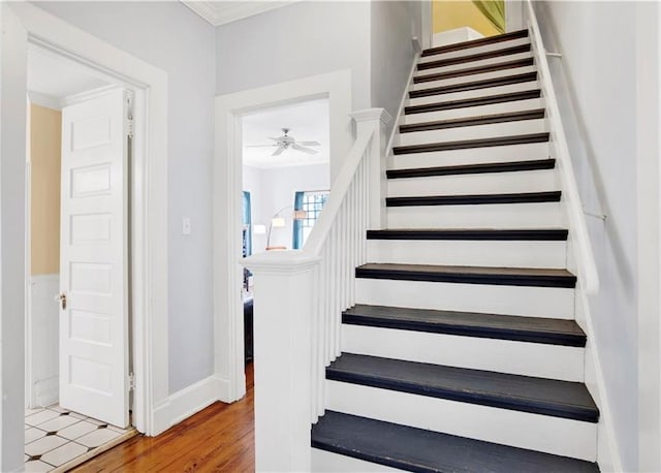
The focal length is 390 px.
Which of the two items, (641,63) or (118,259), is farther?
(118,259)

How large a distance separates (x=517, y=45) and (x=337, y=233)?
3005 millimetres

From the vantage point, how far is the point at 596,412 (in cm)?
131

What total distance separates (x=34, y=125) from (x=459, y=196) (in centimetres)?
319

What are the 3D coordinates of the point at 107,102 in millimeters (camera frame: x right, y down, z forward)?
(-1450, -871, 2518)

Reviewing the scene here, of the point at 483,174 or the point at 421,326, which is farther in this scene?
the point at 483,174

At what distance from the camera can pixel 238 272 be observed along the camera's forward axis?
295 centimetres

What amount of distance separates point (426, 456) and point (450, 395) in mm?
245

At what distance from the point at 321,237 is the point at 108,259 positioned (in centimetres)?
167

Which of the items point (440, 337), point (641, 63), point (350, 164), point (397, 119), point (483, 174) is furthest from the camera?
point (397, 119)

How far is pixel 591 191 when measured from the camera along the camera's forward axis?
161cm

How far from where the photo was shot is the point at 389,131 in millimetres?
2855

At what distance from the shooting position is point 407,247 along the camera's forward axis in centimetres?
230

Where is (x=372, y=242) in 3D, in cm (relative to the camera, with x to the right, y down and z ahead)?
(26, 3, 238)

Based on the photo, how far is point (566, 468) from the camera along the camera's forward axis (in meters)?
1.31

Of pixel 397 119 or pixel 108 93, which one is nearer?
pixel 108 93

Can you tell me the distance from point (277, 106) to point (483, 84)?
5.72ft

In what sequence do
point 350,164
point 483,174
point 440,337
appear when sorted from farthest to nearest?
point 483,174 > point 350,164 > point 440,337

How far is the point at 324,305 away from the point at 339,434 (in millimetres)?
515

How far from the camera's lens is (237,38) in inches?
114

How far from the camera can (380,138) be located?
7.98 ft

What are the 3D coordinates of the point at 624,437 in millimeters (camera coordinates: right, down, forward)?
(872, 596, 1146)

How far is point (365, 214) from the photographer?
234 centimetres
